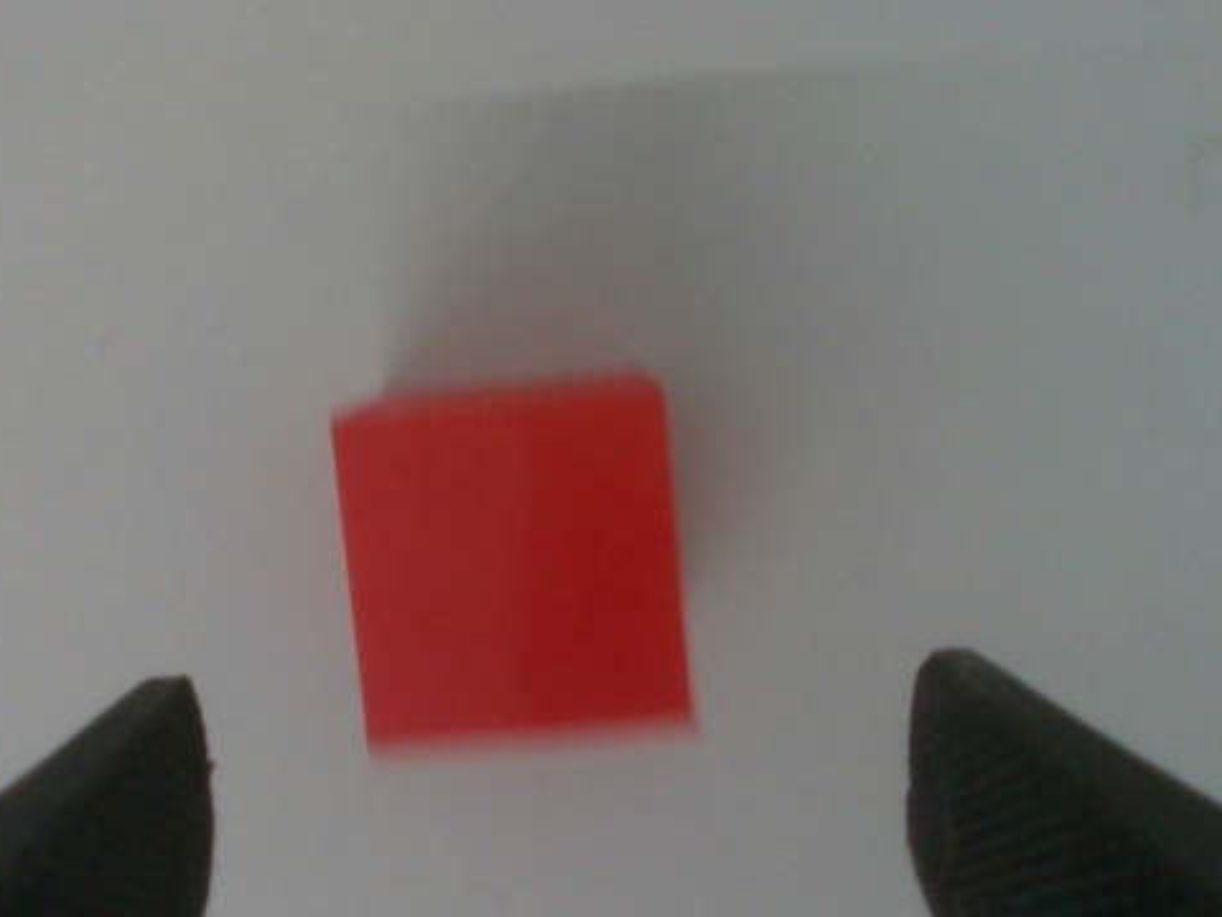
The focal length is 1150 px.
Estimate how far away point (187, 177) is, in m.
0.215
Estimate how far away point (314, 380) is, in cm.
21.7
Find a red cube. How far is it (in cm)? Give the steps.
Pixel: (507, 485)
Edges: (496, 392), (526, 729)
Apparent span = sqrt((526 - 496)^2 + (729 - 392)^2) = 338 px
Real span: about 4.9 cm
Depth = focal length * real span / apparent span = 1150 * 4.9 / 338 = 16.7 cm
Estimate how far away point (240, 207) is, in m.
0.215
